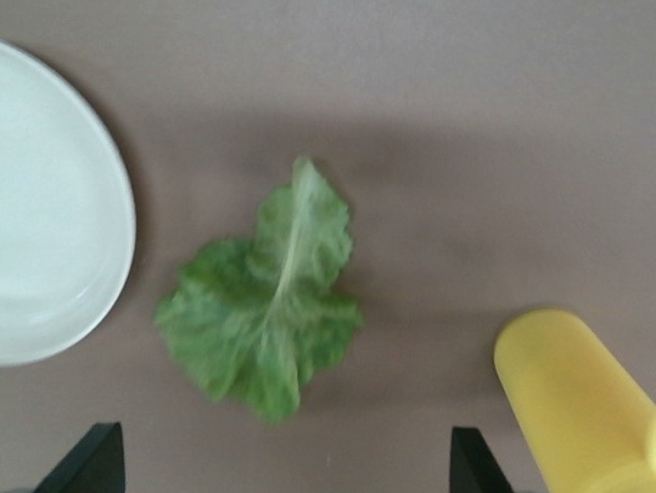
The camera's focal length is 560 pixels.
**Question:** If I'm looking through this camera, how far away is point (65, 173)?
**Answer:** ~32.8 cm

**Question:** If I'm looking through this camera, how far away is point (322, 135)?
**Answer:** ~31.9 cm

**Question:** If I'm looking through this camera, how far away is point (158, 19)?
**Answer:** ~30.1 cm

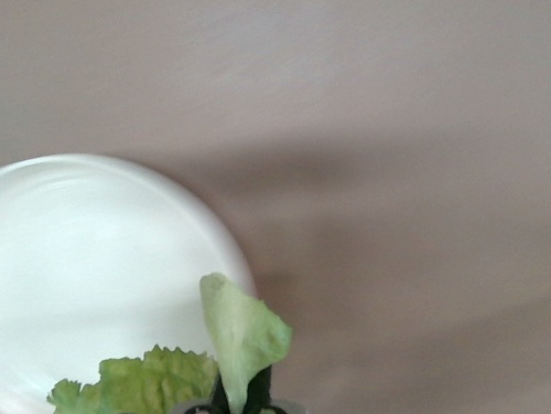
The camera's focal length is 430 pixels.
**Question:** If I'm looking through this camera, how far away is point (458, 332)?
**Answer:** ~27.9 cm

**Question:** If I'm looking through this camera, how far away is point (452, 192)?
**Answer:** ~25.8 cm

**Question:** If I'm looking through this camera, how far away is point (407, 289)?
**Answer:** ~27.2 cm

